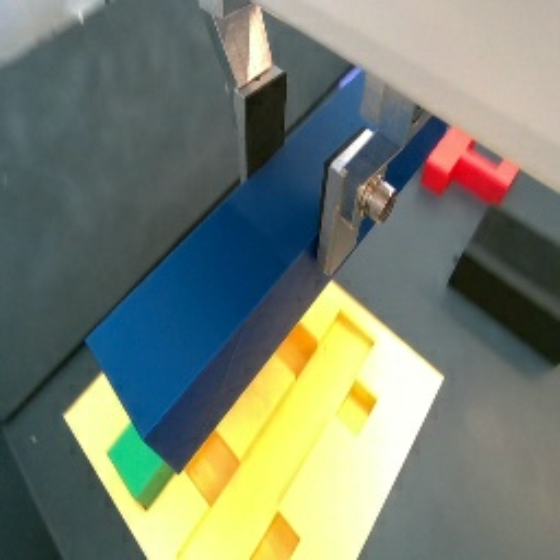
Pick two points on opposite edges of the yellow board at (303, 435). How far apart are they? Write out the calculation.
Physical size ~ 26.9 cm
Endpoints: (119, 509), (440, 381)
Size in pixels = sqrt((440 - 119)**2 + (509 - 381)**2) = 346 px
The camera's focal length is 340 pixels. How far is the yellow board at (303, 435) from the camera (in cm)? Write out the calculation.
Depth = focal length * physical size / size in pixels = 340 * 26.9 / 346 = 26.4 cm
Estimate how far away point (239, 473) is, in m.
0.273
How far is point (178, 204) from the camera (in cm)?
42.3
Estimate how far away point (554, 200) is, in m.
0.442
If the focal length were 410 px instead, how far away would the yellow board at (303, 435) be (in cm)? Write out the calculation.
Depth = focal length * physical size / size in pixels = 410 * 26.9 / 346 = 31.9 cm
